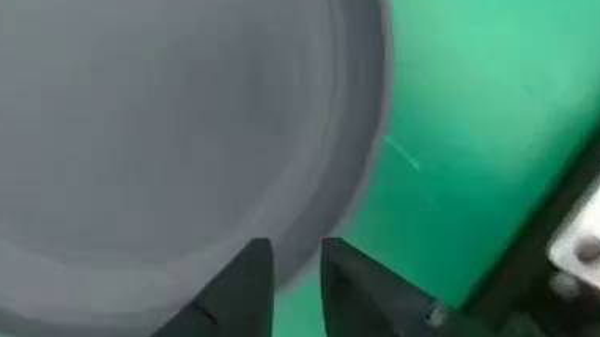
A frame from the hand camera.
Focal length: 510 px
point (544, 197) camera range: 186 millimetres
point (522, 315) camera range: 183 millimetres
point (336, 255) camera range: 97 millimetres
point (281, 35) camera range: 162 millimetres
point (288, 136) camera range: 171 millimetres
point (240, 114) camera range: 168 millimetres
